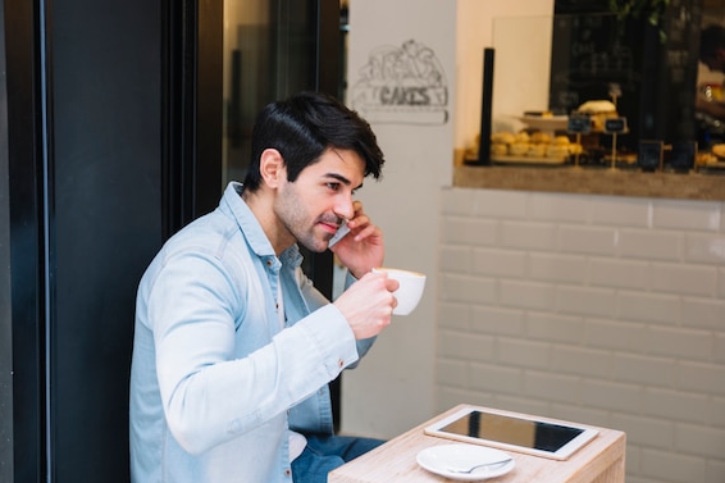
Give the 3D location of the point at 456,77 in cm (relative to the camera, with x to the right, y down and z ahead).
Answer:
(40, -70, 415)

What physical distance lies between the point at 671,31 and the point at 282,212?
2679 millimetres

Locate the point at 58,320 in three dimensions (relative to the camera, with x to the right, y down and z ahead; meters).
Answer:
(-0.57, 0.15, 1.82)

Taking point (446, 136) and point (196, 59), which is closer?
point (196, 59)

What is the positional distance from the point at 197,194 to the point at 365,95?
90.6 inches

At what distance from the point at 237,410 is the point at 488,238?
268 centimetres

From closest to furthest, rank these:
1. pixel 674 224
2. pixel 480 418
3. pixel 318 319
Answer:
1. pixel 318 319
2. pixel 480 418
3. pixel 674 224

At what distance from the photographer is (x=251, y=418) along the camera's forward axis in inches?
63.5

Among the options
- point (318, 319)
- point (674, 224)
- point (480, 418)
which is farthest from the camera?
point (674, 224)

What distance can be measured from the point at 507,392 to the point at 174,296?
107 inches

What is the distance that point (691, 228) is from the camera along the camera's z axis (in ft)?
12.2

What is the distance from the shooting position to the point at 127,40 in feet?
6.32

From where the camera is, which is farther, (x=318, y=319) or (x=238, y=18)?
(x=238, y=18)

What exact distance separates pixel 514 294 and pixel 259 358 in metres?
2.63

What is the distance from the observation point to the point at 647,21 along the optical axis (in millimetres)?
4126

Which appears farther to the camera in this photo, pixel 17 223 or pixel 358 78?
pixel 358 78

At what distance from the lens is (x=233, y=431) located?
1.61 m

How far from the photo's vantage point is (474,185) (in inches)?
163

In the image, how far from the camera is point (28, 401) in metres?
1.79

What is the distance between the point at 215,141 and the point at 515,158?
2245mm

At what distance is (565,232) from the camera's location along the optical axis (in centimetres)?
399

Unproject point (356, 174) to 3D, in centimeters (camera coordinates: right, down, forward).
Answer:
(-1, -14, 198)

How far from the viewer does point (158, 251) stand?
206 centimetres
